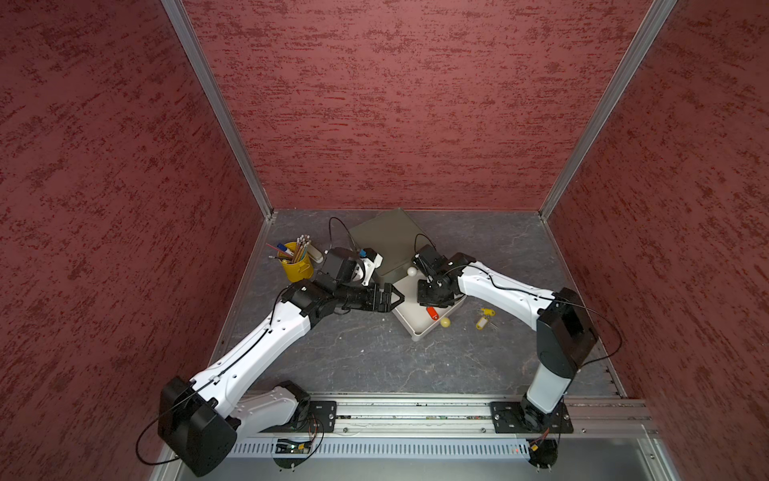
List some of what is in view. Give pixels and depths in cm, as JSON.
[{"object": "pencils in cup", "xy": [294, 256], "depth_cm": 93.7}]
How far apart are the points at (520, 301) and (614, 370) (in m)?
0.654
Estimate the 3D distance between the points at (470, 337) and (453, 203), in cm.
56.6
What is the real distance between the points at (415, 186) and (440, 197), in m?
0.120
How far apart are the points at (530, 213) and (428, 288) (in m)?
0.715
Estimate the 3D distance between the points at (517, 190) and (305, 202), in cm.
88.6
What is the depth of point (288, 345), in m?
0.504
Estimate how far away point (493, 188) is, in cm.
118.2
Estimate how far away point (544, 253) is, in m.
1.108
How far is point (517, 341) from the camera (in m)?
0.890
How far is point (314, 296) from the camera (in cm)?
53.3
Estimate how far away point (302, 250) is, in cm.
91.5
